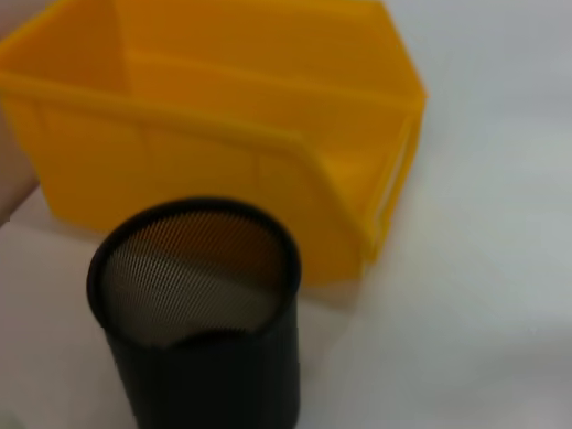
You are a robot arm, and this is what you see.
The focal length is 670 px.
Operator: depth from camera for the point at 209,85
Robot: 46.0 centimeters
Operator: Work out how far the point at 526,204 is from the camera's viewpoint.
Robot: 43.5 centimeters
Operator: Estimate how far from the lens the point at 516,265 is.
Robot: 39.7 centimeters
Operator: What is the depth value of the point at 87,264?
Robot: 40.6 centimeters
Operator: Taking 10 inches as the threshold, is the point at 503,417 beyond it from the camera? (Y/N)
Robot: Y
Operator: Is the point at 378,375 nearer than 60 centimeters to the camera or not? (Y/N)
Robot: Y
